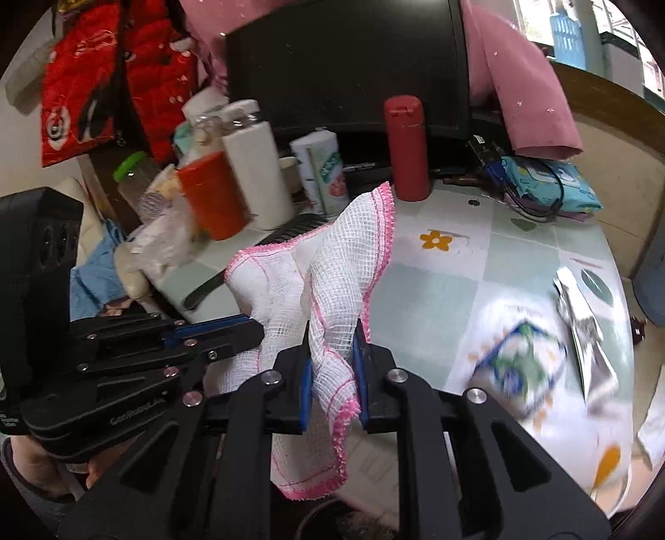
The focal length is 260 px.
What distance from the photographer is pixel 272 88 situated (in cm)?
43.1

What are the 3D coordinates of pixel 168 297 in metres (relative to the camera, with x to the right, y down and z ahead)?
(-0.253, 0.048, 0.334)

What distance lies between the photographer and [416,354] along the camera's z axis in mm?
189

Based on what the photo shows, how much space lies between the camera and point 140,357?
0.282 feet

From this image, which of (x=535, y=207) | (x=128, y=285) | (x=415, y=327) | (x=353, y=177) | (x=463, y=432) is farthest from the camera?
(x=128, y=285)

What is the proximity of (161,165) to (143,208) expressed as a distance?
0.744 feet

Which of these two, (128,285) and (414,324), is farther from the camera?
(128,285)

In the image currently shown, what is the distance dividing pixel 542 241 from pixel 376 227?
0.27 meters

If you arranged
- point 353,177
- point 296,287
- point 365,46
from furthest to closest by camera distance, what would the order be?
1. point 353,177
2. point 365,46
3. point 296,287

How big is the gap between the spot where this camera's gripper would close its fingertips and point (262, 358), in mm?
46

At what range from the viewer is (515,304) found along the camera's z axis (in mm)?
197

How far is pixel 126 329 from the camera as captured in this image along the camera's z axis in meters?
0.11

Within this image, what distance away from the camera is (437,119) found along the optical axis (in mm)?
325

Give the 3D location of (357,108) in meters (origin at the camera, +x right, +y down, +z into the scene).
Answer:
(0.042, -0.272, 0.379)

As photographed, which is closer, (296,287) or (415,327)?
(296,287)

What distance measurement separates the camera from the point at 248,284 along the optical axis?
0.17 metres

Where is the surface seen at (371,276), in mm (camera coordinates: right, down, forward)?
(20, 5, 130)

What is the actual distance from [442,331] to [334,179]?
0.838 ft

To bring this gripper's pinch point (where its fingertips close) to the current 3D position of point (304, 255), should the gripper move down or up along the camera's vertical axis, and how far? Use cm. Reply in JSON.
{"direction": "up", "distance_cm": 4.5}

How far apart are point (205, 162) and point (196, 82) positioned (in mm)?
563

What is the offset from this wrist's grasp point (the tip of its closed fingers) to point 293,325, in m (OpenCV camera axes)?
(-0.024, -0.003, 0.013)

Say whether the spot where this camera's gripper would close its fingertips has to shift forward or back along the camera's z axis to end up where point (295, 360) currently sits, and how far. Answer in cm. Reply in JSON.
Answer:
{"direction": "back", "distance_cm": 3.9}

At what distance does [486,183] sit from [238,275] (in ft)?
1.32

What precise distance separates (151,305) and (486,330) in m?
0.76

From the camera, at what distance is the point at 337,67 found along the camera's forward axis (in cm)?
35.0

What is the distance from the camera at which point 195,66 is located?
1.789ft

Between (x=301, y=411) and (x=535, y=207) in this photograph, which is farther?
(x=535, y=207)
